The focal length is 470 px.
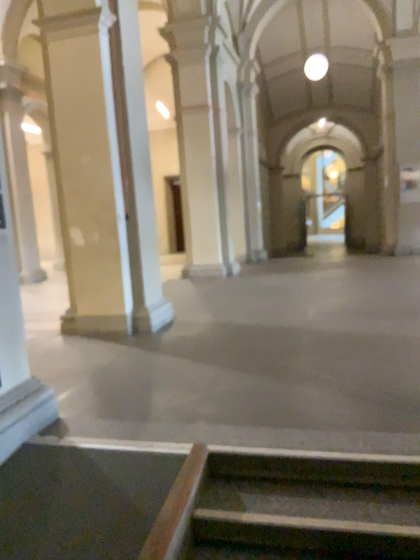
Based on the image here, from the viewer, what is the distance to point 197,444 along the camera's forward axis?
2.37 meters

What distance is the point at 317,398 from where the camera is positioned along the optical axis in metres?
2.93

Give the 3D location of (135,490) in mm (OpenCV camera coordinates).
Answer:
(-327, 964, 2104)

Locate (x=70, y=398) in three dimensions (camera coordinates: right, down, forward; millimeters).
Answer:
(-939, 839, 3188)

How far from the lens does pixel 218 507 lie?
2.12m

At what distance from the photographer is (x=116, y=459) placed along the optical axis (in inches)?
93.0

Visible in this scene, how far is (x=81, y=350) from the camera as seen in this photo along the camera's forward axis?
438 cm

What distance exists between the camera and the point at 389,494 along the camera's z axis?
7.05ft

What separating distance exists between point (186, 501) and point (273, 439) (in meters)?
0.61

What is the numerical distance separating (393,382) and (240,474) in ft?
4.27

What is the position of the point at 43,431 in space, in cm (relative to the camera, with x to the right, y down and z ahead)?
(-95, 90, 270)

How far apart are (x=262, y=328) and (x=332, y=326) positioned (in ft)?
2.24

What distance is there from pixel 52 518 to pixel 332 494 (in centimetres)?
124

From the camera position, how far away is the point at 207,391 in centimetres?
317

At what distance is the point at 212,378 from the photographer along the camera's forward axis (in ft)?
11.3

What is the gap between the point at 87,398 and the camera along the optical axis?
10.4 feet

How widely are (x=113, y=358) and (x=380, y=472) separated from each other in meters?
2.45
